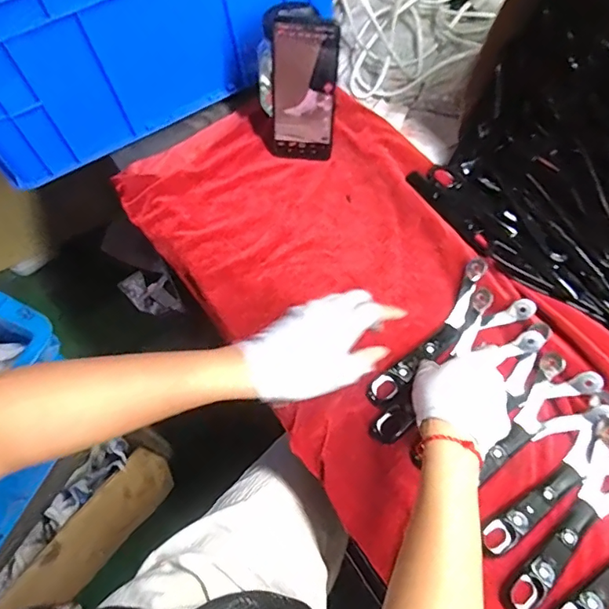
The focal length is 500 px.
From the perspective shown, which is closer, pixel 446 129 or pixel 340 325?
pixel 340 325

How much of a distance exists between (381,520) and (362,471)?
0.049 metres

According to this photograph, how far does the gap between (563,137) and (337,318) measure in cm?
37.0

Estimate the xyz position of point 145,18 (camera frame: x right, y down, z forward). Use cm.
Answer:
(-18.4, -33.1, 58.8)

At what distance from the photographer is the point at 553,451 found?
1.627 ft

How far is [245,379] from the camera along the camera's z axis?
1.310ft

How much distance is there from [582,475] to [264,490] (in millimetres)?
329

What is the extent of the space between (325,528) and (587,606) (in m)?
0.269

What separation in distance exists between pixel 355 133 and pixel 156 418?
461 mm

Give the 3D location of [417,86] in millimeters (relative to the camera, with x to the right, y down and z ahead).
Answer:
(161, -308, 711)

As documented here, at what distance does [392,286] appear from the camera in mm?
580

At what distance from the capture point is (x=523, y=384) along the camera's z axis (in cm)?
52.3

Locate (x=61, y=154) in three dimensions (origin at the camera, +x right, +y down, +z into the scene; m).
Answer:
(-0.303, -0.187, 0.631)

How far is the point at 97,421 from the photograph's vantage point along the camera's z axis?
372 millimetres

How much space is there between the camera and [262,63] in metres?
0.650

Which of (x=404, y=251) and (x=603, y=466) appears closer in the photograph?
(x=603, y=466)

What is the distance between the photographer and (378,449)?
49.8 centimetres

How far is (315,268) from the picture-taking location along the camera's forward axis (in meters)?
0.591

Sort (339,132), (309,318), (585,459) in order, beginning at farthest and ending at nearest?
(339,132) > (585,459) > (309,318)

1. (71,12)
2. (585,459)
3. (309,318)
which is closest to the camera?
(309,318)

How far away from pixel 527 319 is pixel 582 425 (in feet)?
0.395

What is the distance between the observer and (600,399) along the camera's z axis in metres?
0.499

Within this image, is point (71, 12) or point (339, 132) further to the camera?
point (339, 132)
